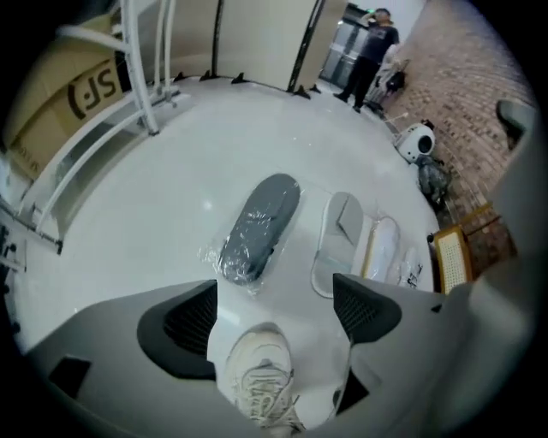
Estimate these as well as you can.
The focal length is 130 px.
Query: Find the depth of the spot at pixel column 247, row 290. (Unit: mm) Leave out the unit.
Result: 219
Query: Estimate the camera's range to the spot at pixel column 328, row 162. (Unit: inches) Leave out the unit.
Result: 14.6
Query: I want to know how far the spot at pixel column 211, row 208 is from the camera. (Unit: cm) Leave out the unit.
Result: 27.7
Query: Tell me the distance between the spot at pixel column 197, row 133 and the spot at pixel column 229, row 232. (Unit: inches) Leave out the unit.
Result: 16.1
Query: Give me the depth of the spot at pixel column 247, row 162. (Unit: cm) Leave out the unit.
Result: 34.0
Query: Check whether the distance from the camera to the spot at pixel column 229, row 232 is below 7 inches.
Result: No.
